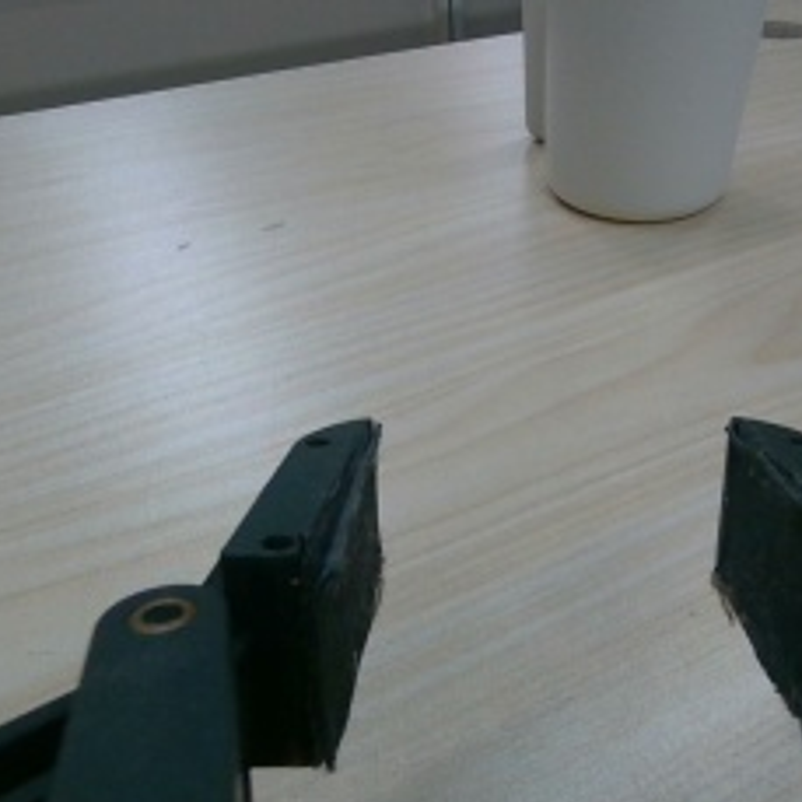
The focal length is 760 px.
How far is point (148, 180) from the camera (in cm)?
31.4
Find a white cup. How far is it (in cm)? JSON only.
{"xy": [653, 61], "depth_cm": 23.5}
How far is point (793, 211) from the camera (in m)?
0.291
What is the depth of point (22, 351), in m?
0.216
